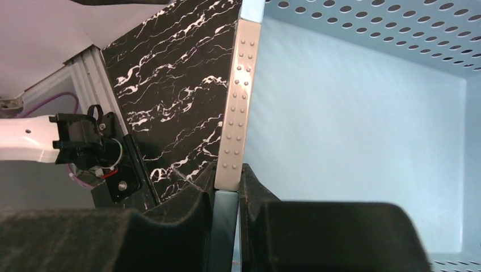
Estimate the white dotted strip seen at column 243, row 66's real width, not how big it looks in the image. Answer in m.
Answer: 0.011 m
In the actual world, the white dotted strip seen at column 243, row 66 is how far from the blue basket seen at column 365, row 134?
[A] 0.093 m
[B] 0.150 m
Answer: [B]
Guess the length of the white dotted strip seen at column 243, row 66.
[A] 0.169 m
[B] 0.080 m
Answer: [B]
